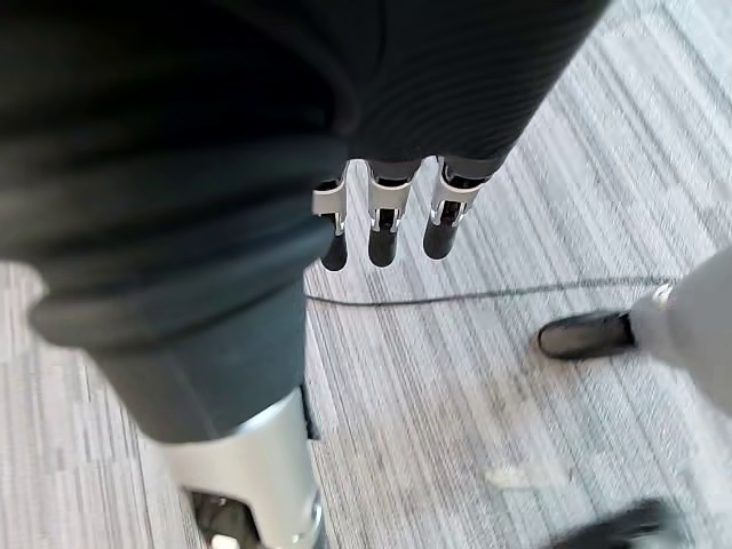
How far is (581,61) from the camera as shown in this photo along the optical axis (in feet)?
1.80

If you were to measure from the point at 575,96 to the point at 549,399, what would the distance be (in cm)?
47.3

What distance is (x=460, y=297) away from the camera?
571mm

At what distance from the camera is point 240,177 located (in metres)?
0.05

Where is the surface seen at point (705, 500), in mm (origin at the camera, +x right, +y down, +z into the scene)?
(461, 281, 449)

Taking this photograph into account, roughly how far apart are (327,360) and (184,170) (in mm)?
609

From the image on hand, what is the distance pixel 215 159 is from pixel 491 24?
0.145 ft

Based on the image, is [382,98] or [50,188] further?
[382,98]

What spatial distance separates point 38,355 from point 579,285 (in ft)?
4.57

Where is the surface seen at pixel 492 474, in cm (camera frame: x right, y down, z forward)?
(20.5, 28.2, 53.0)

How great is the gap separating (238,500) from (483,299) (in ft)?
1.78

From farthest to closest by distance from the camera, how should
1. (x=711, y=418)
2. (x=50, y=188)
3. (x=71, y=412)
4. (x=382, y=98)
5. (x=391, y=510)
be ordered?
(x=71, y=412) > (x=391, y=510) > (x=711, y=418) > (x=382, y=98) > (x=50, y=188)

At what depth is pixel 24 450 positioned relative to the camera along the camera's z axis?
3.383 feet

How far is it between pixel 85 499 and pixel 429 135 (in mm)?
1211

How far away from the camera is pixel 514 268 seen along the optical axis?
1.813 feet

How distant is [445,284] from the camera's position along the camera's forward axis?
1.897ft

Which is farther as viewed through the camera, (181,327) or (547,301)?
(547,301)

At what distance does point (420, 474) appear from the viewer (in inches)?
22.07

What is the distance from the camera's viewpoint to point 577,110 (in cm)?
54.6

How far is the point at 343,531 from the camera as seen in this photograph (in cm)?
59.4

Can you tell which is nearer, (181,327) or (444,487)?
(181,327)

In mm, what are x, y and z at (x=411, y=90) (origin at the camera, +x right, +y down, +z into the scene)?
(10, -35, 62)

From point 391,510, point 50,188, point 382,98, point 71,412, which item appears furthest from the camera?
point 71,412
